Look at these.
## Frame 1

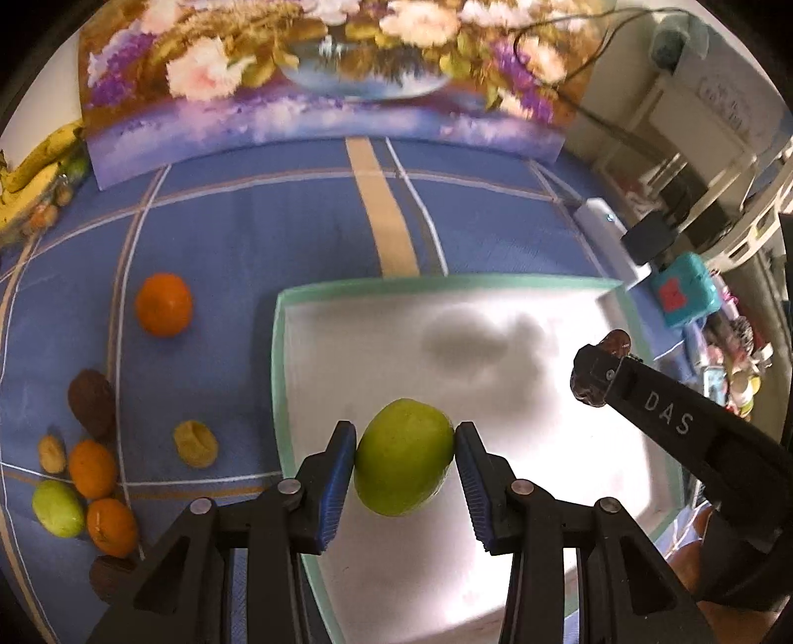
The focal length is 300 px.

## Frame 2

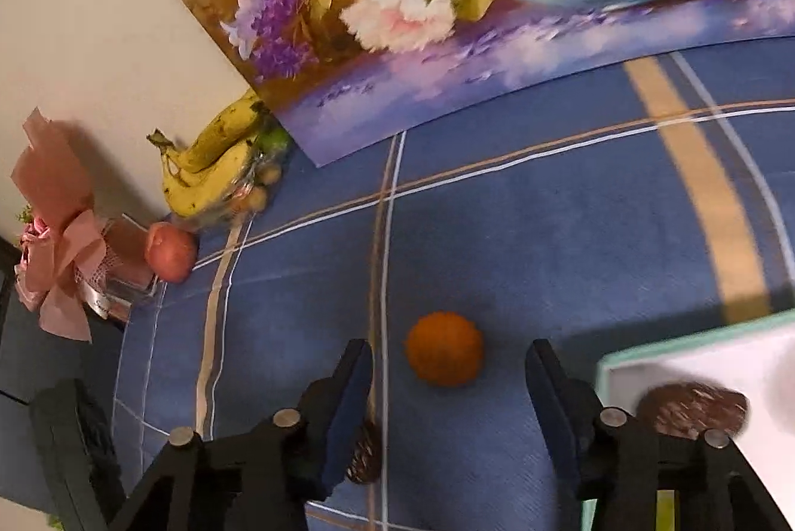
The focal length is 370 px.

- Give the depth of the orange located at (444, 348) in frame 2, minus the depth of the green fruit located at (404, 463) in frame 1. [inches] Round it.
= 3
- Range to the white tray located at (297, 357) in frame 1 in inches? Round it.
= 6
